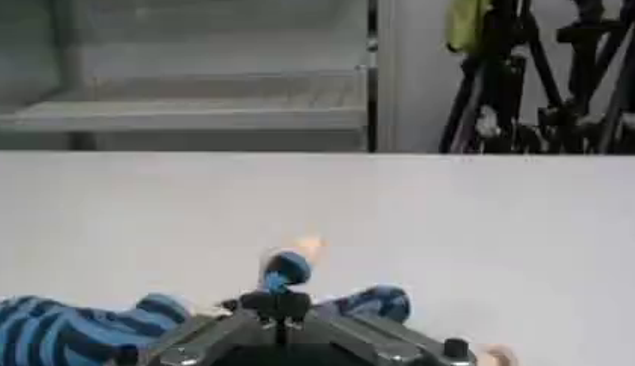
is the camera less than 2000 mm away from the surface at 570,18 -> Yes
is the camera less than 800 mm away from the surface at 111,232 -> Yes
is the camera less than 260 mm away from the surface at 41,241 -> No
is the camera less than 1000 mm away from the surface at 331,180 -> Yes
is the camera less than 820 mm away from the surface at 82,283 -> Yes
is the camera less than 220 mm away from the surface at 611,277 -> No
